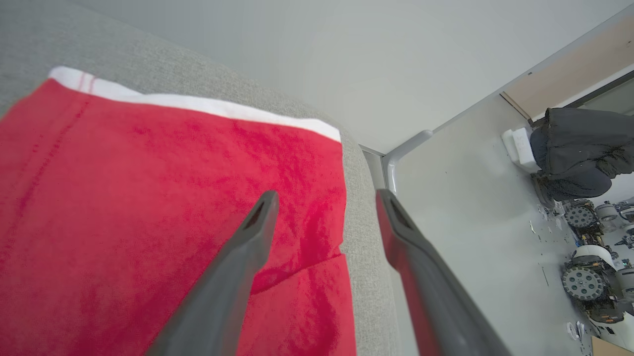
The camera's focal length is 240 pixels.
From the camera, how far is the spot at (139, 46)?
Options: 19.3 cm | 9.3 cm | 4.5 cm
19.3 cm
Is the camera closer to the spot at (109, 53) than to the spot at (227, 252)?
Options: No | Yes
No
Say the depth of the spot at (383, 342).
Options: 9.8 cm | 13.8 cm | 19.4 cm
19.4 cm
The spot at (131, 85) vs the spot at (46, 99): is the first one farther from the camera?
Options: Yes | No
Yes
In this picture, how far from the camera is the spot at (202, 300)?
Options: 18.0 cm | 10.4 cm | 3.5 cm | 6.0 cm
6.0 cm
